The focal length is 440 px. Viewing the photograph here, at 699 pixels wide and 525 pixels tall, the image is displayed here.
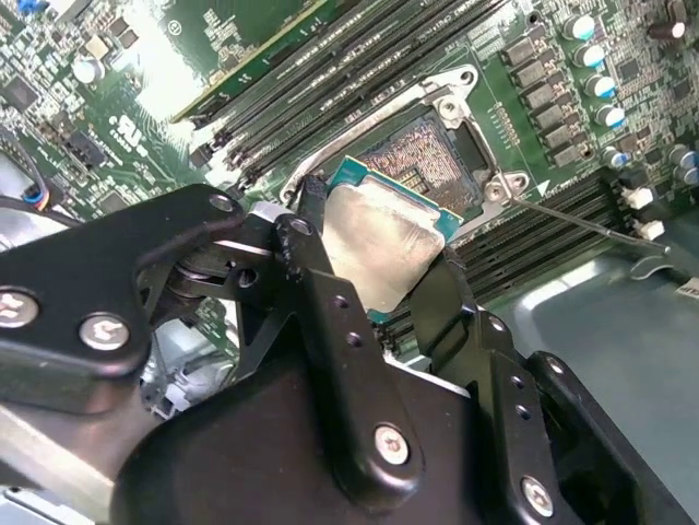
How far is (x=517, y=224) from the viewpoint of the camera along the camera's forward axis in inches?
8.33

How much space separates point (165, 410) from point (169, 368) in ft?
0.089

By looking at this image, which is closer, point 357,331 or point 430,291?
point 357,331

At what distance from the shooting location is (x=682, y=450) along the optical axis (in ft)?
0.481

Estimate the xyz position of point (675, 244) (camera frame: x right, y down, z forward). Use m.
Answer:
(0.158, -0.008, 0.206)

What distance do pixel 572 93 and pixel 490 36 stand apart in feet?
0.146

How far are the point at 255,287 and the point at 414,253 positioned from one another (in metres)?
0.059

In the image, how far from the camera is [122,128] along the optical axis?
0.626ft

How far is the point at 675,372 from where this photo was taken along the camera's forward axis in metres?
0.166

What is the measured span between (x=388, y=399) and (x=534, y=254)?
18.0cm

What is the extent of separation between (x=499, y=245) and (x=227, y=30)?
159 mm

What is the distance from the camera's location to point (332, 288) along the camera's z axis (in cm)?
8.9

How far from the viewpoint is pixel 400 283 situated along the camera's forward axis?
5.91 inches

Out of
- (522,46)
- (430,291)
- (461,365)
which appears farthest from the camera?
(522,46)

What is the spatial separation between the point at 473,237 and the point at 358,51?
105mm

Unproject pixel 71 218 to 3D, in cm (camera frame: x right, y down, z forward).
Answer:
(-13.2, -2.0, 20.6)

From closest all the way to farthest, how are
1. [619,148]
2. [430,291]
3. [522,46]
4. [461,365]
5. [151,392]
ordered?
[461,365] → [430,291] → [522,46] → [619,148] → [151,392]

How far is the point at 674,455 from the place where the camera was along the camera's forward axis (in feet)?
0.481

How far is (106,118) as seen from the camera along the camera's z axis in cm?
18.9

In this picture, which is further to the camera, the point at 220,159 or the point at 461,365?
the point at 220,159

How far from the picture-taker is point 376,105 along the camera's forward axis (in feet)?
0.611

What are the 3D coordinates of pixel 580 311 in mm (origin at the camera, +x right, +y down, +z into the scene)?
(116, 25, 214)
